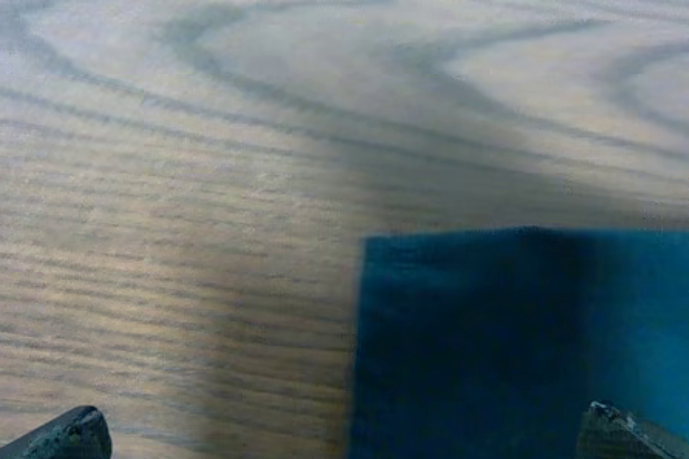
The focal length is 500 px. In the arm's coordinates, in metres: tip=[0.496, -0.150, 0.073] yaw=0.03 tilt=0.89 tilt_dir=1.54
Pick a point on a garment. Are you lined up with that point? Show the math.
Garment: pixel (529, 322)
Going straight down, the gripper lands at: (325, 453)
Gap right in the image ~ 0.073 m
Gap up in the image ~ 0.046 m
Image right, in the arm's axes = (cos(yaw), sin(yaw)) = (cos(0.03), sin(0.03)) = (1.000, 0.030)
Image up, in the arm's axes = (-sin(yaw), cos(yaw)) = (-0.030, 1.000)
Move = gap right * image right + gap up * image up = 0.073 * (1.000, 0.030) + 0.046 * (-0.030, 1.000) = (0.072, 0.048) m
Target = tip + move = (0.496, -0.150) + (0.072, 0.048) = (0.568, -0.102) m
Length of the move = sqrt(0.072**2 + 0.048**2) = 0.087 m
Lined up (within 0.02 m)? 0.087 >= 0.02, so no
